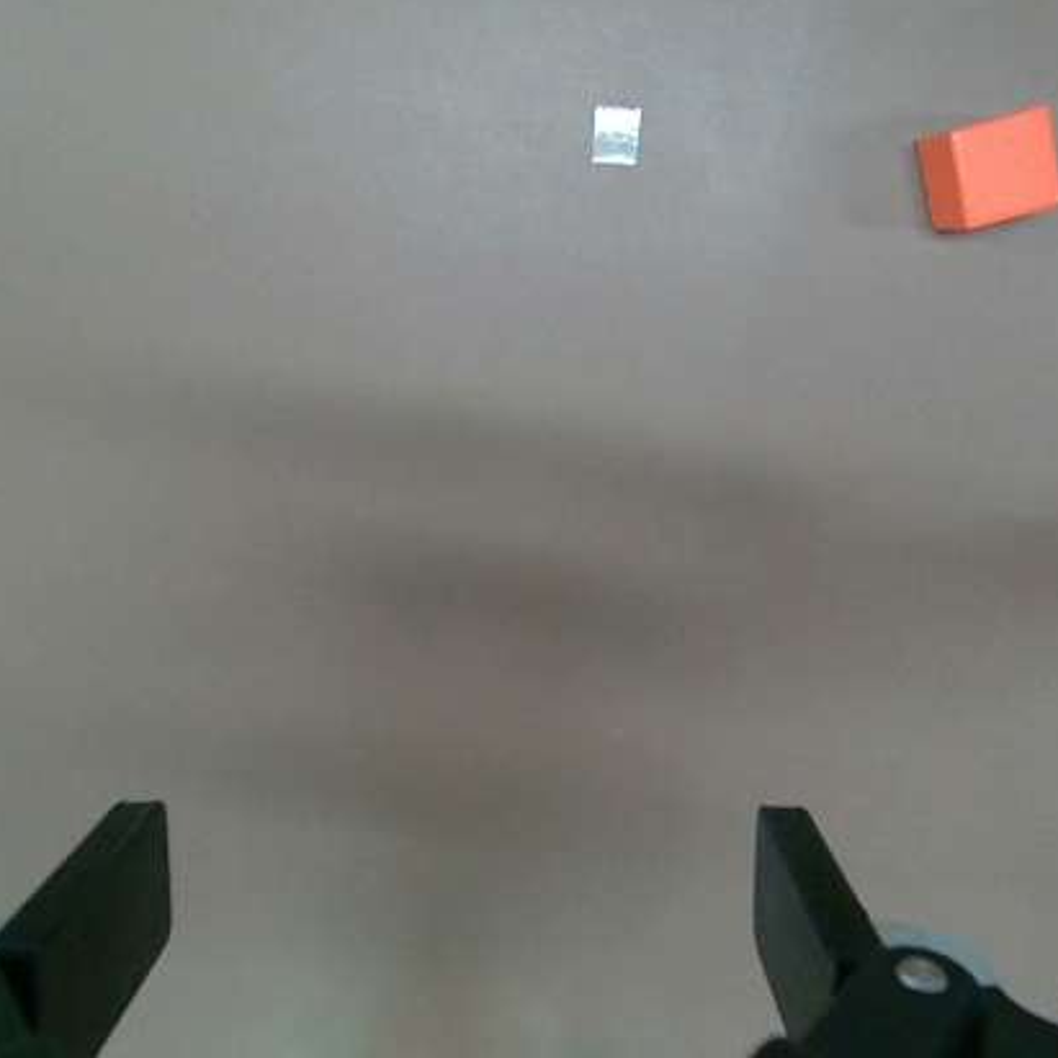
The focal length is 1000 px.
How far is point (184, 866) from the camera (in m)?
0.640
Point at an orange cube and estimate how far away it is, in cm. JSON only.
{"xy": [987, 171], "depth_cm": 49.1}
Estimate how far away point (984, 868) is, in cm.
62.6
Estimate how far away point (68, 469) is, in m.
0.582
